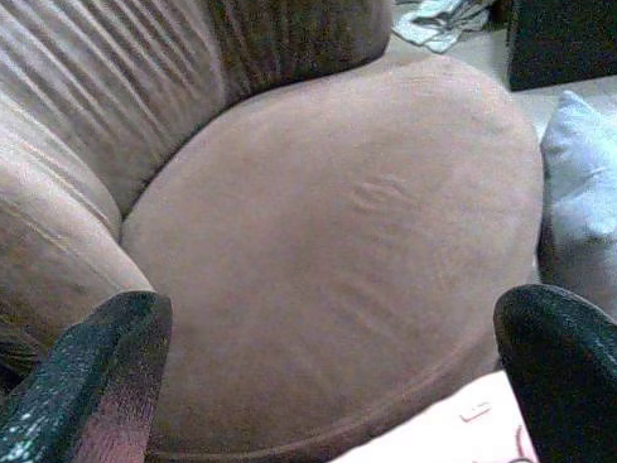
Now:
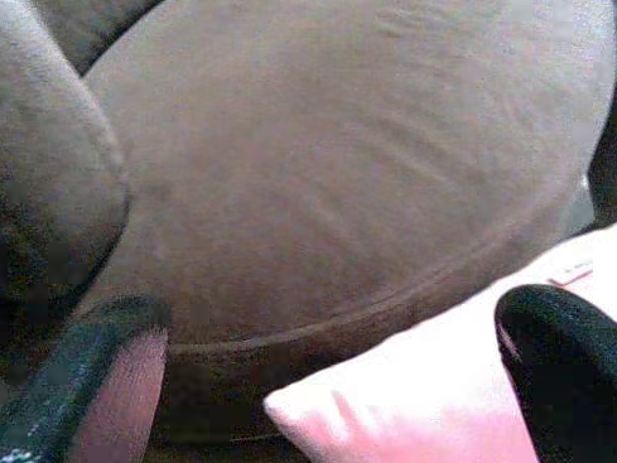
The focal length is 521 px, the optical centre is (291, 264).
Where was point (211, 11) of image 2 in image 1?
[227, 162]
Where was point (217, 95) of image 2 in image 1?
[230, 251]
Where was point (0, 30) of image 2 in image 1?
[90, 268]
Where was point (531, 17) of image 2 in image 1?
[468, 188]
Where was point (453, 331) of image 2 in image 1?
[392, 451]
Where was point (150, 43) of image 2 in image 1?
[180, 189]
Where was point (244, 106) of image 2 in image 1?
[250, 264]
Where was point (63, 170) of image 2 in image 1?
hidden
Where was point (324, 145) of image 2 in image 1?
[306, 304]
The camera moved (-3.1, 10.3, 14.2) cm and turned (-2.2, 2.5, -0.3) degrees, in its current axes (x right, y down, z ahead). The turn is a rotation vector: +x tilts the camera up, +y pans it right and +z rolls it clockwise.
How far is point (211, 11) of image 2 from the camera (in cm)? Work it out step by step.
Same point in image 1: (227, 162)
Lens distortion: small
Without the rotation = (227, 162) rotated by (2.2, -2.5, 0.3) degrees = (204, 140)
Shift in y = 140 - 11 = 129 px
Pixels from centre = 140 - 264 = -124 px
Depth = (focal length * move down - pixels from centre * move ahead) / shift = (521 * 10.3 - (-124) * 14.2) / 129 = (5366.3 - (-1760.8)) / 129 = 7127.1 / 129 = 55.2 cm
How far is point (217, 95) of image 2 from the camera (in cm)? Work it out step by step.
Same point in image 1: (230, 251)
Lens distortion: small
Without the rotation = (230, 251) rotated by (2.2, -2.5, 0.3) degrees = (207, 230)
Shift in y = 230 - 95 = 135 px
Pixels from centre = 230 - 264 = -34 px
Depth = (focal length * move down - pixels from centre * move ahead) / shift = (521 * 10.3 - (-34) * 14.2) / 135 = (5366.3 - (-482.8)) / 135 = 5849.1 / 135 = 43.3 cm
